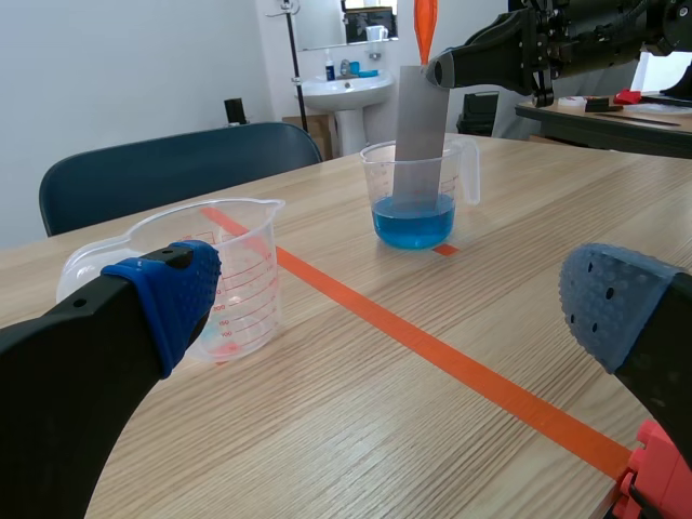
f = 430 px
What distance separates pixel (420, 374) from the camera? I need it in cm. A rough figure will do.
25 cm or so.
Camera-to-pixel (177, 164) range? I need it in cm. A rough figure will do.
Around 69 cm.
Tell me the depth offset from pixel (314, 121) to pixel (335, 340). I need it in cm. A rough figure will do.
I'd say -232 cm.
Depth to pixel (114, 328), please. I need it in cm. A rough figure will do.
It's roughly 8 cm from the lens.
